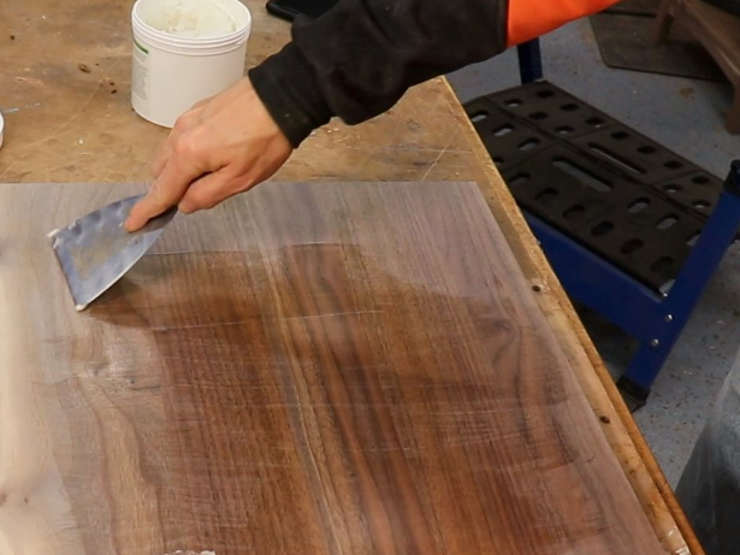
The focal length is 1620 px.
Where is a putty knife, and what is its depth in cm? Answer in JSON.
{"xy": [102, 248], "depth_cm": 115.1}
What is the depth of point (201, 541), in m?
0.983
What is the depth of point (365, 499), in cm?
101.7
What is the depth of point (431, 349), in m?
1.125
